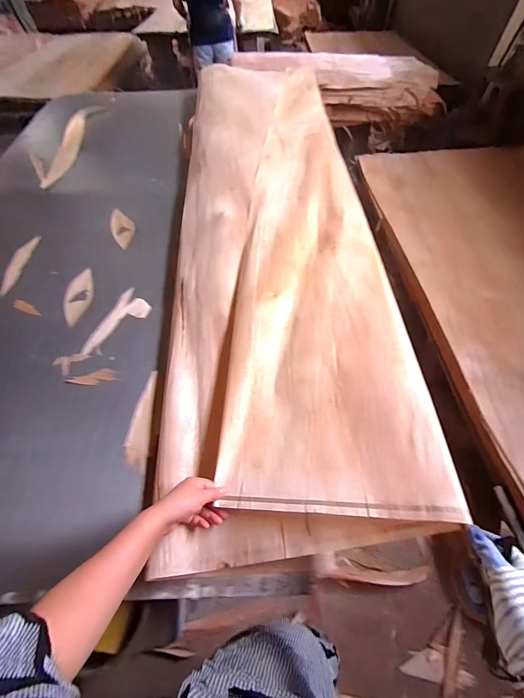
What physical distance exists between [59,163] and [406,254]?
1795mm

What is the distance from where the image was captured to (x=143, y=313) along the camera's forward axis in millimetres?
919

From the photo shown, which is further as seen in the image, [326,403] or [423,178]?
[423,178]

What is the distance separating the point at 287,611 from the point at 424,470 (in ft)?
3.14

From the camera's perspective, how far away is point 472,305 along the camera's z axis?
5.200 feet

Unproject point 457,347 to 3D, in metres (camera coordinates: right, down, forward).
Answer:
(0.848, -0.008, 1.436)

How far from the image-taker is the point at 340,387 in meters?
0.62

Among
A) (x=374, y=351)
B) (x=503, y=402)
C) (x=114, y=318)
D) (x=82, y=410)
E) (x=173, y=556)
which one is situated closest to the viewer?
(x=173, y=556)

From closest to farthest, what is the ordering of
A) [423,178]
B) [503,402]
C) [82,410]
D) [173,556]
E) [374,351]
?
[173,556] < [374,351] < [82,410] < [503,402] < [423,178]

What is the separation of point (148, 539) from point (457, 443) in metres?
1.44

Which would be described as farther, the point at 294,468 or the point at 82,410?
the point at 82,410

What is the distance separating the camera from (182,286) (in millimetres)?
920

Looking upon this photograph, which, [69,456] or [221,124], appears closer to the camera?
[69,456]

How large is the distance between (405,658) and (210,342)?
1203 millimetres

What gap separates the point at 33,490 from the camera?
25.92 inches

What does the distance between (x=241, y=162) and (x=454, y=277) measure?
3.930ft

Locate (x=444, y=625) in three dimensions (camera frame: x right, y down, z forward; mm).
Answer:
(604, 916, 1097)

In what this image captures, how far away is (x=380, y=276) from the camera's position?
757 mm

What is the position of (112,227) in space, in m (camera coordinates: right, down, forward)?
(-0.534, -0.434, 1.183)

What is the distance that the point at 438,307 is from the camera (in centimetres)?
157.1

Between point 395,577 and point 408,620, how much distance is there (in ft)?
0.39

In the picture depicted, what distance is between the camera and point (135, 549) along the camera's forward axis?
42.3 cm

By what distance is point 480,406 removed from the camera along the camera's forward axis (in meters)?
1.25
